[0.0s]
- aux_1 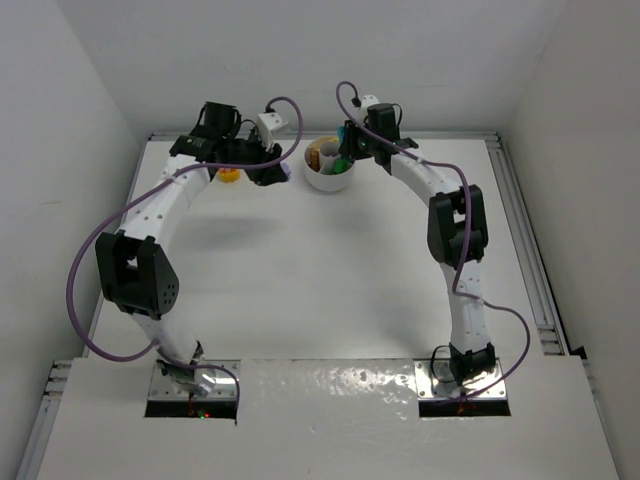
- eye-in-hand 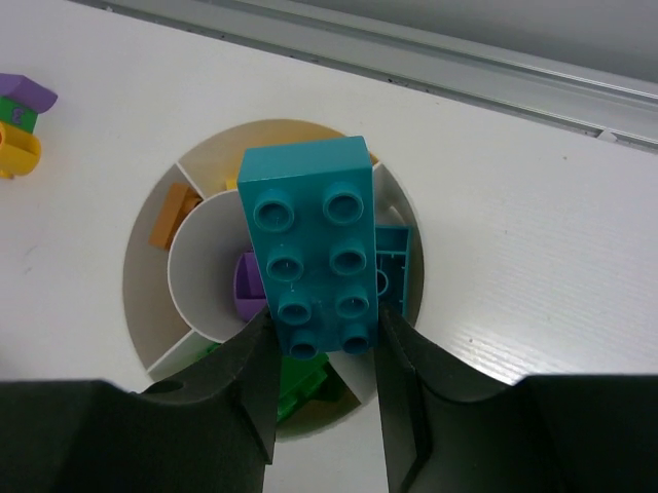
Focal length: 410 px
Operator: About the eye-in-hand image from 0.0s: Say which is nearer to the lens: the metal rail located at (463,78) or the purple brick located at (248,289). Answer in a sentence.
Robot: That's the purple brick.
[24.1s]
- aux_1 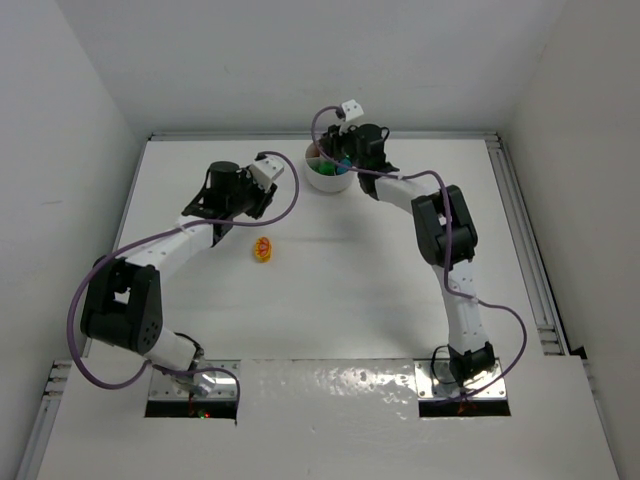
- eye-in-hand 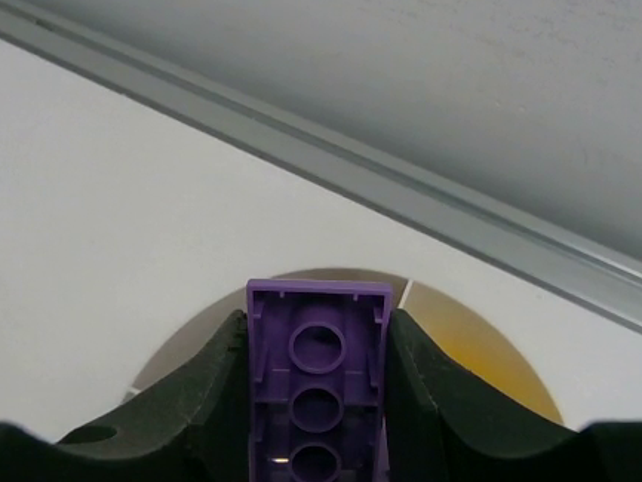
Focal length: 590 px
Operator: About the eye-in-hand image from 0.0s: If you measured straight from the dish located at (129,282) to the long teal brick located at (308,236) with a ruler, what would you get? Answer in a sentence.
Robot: My estimate is 13.9 centimeters.
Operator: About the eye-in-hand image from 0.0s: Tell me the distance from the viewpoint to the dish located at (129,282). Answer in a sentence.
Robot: I'd say 20.2 centimeters.
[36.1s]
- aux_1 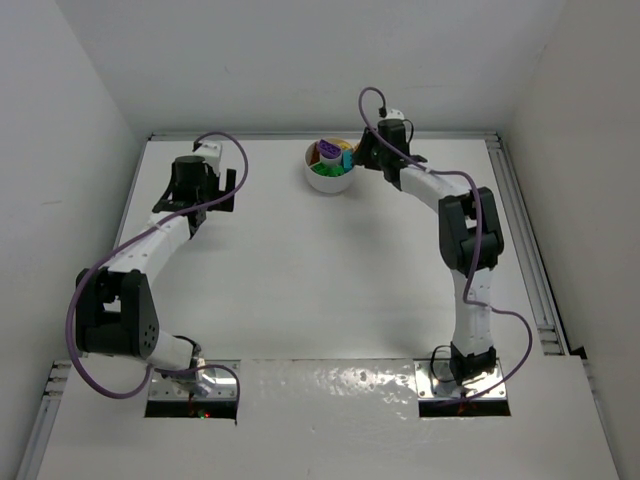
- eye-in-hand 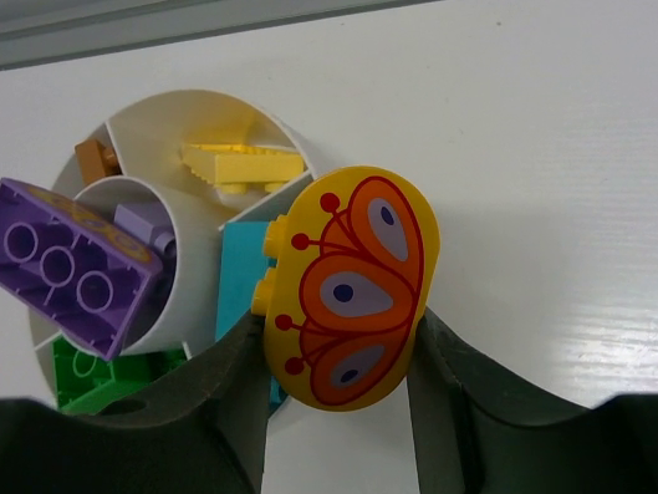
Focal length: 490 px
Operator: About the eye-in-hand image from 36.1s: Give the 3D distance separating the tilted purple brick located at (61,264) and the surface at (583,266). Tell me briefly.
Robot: About 21.2 centimeters apart.
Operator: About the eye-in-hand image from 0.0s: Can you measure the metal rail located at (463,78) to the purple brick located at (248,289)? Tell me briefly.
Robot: Close to 21.6 centimeters.
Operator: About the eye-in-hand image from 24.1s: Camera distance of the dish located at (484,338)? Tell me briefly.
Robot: 20.0 centimeters.
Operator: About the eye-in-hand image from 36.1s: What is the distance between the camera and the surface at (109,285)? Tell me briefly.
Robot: 16.1 centimeters from the camera.
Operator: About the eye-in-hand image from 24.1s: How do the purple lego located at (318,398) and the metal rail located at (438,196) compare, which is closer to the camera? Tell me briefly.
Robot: Going with the purple lego.
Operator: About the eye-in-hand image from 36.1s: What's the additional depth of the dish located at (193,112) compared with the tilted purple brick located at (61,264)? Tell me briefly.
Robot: Roughly 4.5 centimeters.
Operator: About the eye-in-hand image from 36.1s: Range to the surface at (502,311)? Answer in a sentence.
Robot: It's roughly 22.8 centimeters from the lens.
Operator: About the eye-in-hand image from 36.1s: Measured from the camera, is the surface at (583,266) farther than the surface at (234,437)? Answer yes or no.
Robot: Yes
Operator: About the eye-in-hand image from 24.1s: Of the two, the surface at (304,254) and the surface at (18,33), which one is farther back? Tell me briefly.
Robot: The surface at (18,33).
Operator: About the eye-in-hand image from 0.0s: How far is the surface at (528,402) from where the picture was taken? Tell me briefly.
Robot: 3.8 centimeters or so.
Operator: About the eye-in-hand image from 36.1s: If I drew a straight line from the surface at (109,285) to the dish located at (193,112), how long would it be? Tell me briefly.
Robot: 8.7 centimeters
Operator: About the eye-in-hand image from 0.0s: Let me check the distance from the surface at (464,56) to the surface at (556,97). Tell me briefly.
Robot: Somewhere around 7.1 centimeters.
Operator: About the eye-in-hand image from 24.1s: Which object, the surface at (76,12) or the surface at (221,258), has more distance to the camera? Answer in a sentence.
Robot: It's the surface at (76,12).
